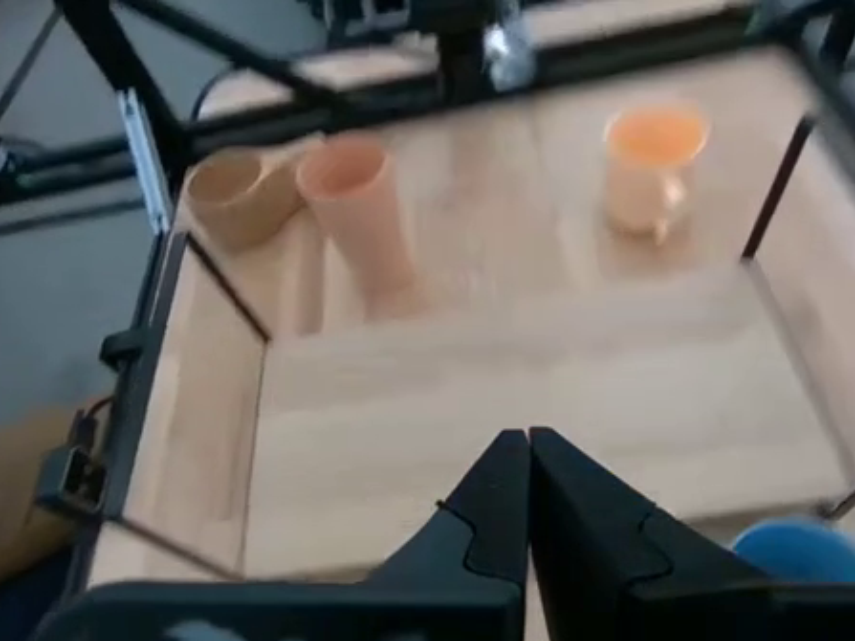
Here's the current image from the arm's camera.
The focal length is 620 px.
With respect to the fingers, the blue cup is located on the right.
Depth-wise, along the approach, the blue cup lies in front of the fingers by 17 cm.
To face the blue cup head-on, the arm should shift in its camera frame down.
